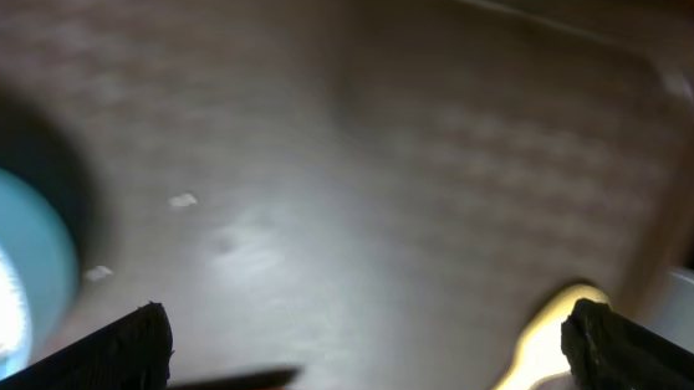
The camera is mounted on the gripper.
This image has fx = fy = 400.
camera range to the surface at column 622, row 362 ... 2.7 inches
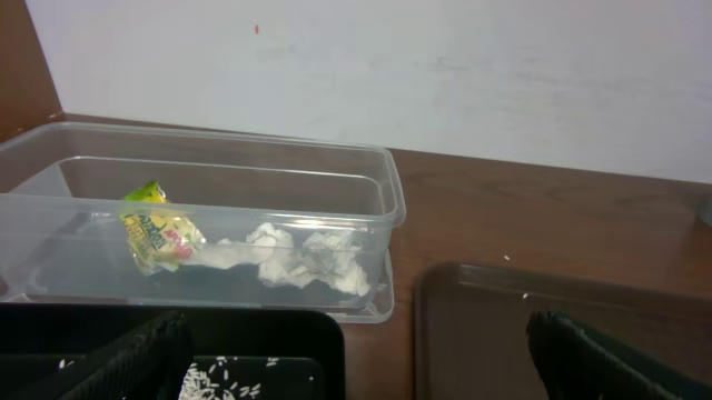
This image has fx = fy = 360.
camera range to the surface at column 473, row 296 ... 13.2 inches
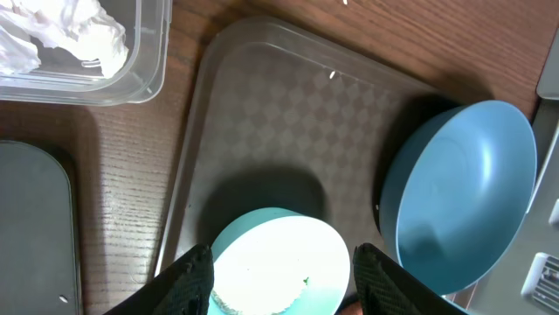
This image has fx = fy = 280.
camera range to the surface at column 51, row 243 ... 7.2 inches
